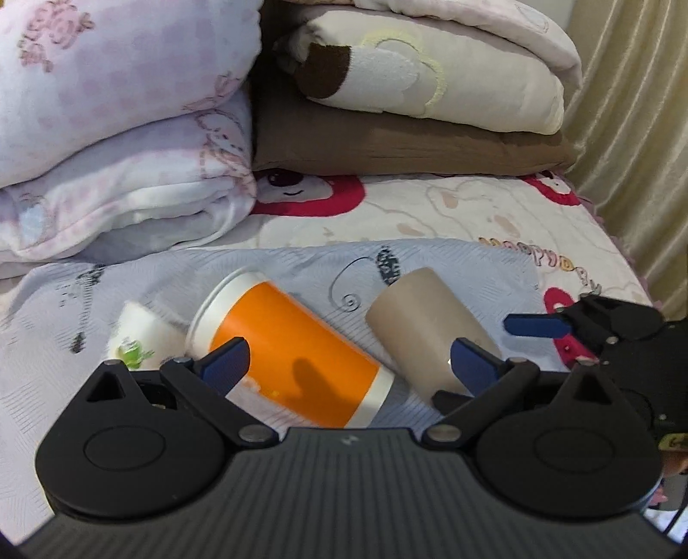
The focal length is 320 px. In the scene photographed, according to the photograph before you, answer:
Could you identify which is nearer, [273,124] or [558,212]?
[273,124]

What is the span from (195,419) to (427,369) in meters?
0.198

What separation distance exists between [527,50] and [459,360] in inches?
22.79

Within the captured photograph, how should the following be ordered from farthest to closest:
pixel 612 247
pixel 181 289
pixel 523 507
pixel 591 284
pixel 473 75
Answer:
pixel 612 247 → pixel 591 284 → pixel 473 75 → pixel 181 289 → pixel 523 507

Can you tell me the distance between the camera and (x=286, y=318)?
21.9 centimetres

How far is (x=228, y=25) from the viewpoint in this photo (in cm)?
20.5

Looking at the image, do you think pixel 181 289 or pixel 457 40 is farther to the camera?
pixel 457 40

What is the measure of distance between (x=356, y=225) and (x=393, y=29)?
273 mm

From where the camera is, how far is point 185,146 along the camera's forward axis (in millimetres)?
281

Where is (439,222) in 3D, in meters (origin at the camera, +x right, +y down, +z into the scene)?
(0.136, -0.066, 0.459)

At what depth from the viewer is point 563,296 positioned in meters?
0.409

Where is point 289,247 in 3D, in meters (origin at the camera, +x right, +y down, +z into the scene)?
(-0.068, -0.023, 0.371)

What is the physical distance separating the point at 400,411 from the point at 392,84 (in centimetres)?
37.8

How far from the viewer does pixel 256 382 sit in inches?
8.07

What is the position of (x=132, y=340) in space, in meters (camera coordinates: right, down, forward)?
(-0.156, 0.053, 0.189)

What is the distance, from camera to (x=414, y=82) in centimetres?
37.1

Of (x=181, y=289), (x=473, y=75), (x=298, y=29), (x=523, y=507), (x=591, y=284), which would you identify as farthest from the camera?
(x=591, y=284)

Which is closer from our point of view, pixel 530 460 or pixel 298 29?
pixel 530 460

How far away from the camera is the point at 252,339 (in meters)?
0.205

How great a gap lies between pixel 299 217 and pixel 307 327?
0.221m

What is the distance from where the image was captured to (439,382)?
8.83 inches

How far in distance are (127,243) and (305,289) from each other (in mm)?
213

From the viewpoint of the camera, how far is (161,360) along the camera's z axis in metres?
0.198
